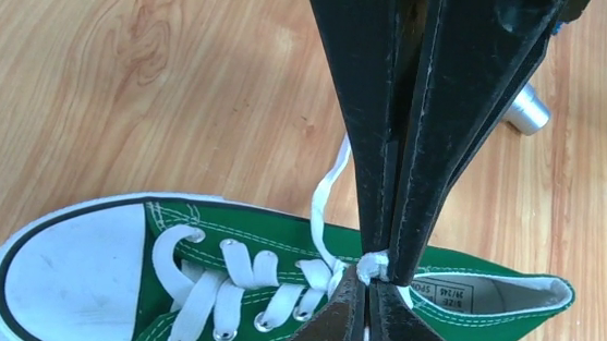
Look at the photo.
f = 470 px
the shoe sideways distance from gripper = Left by 0.08m.
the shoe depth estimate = 0.20m.
